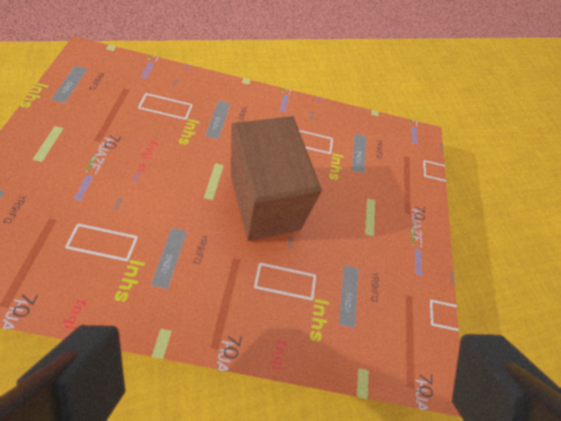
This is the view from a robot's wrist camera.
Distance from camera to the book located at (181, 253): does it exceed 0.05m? Yes.
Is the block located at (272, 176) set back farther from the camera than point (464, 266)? No.
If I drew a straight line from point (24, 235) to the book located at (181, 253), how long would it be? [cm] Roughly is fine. My estimate is 6cm.
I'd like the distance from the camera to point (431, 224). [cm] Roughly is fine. Roughly 15cm from the viewpoint.
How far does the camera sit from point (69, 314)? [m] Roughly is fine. The depth is 0.11m.
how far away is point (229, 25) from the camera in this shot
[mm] I'd estimate 1338mm.
